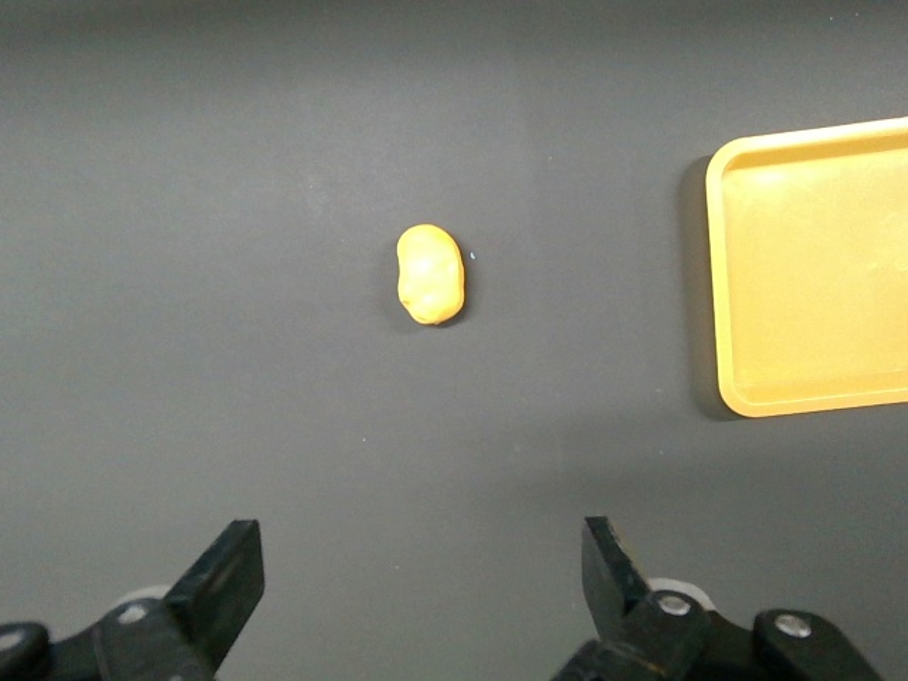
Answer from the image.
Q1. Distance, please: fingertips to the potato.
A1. Approximately 35.4 centimetres.

